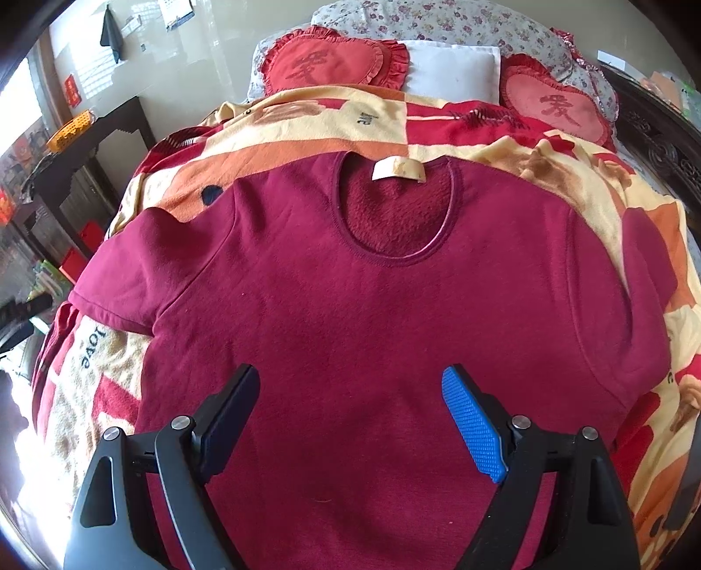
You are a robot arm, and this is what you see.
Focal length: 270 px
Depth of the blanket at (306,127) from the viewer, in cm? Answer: 29.3 centimeters
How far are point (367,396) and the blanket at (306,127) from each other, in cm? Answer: 31.3 centimeters
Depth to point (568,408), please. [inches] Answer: 4.9 inches
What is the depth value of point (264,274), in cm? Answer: 21.1 centimeters
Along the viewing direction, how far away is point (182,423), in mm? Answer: 67 millimeters
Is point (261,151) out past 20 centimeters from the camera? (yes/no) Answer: Yes
